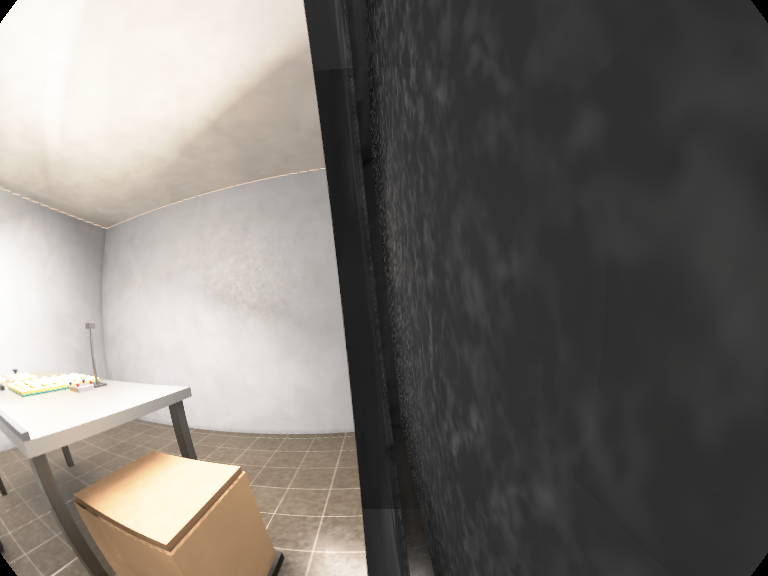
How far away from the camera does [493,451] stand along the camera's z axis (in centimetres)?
23.3

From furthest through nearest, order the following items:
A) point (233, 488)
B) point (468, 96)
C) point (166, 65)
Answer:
point (166, 65)
point (233, 488)
point (468, 96)

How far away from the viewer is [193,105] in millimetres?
1424

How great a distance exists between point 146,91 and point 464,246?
229.8 cm

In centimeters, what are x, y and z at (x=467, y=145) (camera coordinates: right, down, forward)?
(7.7, -13.1, 22.8)

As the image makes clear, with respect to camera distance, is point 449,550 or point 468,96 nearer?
point 468,96

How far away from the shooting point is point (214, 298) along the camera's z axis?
8.507ft

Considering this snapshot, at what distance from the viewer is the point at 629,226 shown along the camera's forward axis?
3.00 inches

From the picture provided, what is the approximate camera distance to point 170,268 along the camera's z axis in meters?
2.611

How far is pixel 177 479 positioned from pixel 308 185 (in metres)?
2.716

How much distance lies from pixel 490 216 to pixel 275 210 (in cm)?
285.9

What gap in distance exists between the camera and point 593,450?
3.77 inches

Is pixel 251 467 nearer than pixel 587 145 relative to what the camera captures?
No

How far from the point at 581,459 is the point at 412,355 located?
0.834 m

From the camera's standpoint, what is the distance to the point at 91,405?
62.1cm

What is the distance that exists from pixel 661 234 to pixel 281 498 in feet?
6.652

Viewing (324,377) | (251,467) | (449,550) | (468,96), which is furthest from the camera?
(324,377)

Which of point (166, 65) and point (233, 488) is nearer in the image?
point (233, 488)

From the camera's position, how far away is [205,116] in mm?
1587

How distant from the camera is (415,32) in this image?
29.5cm

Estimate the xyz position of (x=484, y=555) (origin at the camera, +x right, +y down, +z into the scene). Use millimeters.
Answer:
(130, 345, 229)

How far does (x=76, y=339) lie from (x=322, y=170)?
151.63 inches

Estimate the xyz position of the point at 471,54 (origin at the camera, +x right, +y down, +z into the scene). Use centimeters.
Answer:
(7.2, -19.2, 16.7)
